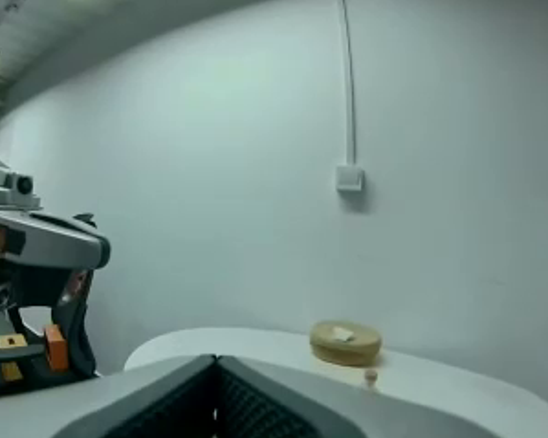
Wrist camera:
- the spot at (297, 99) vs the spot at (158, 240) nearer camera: the spot at (297, 99)
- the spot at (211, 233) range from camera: 118.7 cm
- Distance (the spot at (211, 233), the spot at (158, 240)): 31.5 cm
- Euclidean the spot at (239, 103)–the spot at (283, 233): 59.7 cm
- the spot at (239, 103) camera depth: 116.1 cm
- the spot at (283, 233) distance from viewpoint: 108.6 cm
